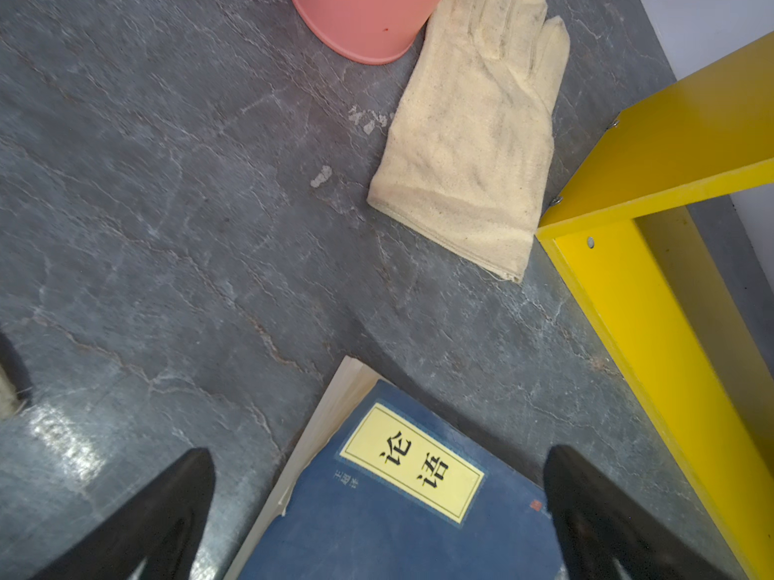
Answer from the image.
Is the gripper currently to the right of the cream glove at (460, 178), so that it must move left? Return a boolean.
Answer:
False
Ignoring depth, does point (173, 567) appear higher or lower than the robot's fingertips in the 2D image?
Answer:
Lower
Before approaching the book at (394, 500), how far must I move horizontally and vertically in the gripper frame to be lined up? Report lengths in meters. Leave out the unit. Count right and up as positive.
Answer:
(0.013, -0.093)
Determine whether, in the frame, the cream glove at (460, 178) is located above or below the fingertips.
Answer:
Above
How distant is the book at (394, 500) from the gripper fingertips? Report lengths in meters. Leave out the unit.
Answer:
0.106
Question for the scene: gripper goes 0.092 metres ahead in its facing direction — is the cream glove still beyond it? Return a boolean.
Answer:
True
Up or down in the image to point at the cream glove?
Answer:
up
